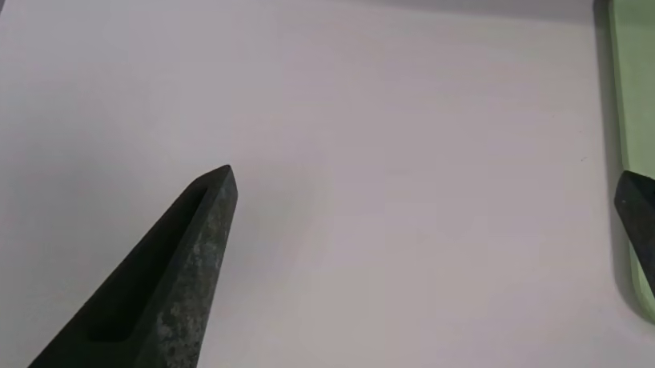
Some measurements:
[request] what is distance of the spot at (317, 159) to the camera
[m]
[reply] The depth is 0.335 meters.
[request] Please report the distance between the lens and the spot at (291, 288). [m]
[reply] Roughly 0.308 meters from the viewpoint.
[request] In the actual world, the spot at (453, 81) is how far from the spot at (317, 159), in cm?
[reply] roughly 11.0 centimeters
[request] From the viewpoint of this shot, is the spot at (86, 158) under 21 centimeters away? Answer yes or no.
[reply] no
